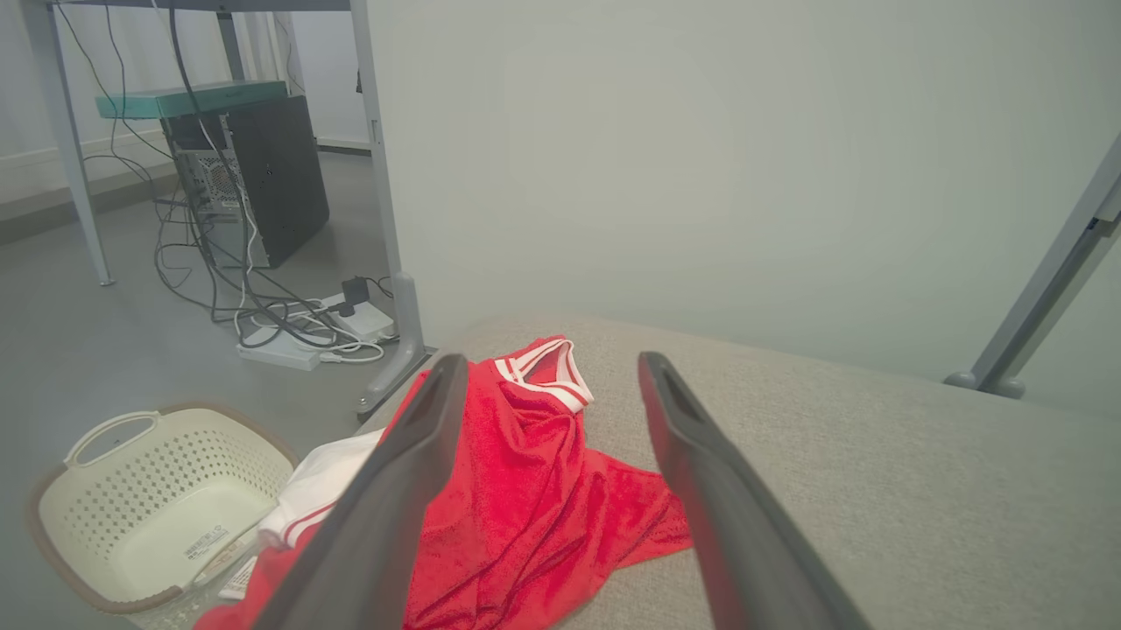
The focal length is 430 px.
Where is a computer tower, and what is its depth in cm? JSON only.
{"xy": [258, 132], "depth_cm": 118.8}
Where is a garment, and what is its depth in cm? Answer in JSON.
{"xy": [546, 514], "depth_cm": 21.1}
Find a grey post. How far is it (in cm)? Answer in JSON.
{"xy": [403, 303], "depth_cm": 84.6}
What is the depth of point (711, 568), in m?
0.067
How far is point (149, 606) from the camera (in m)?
0.383
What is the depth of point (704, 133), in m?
0.567
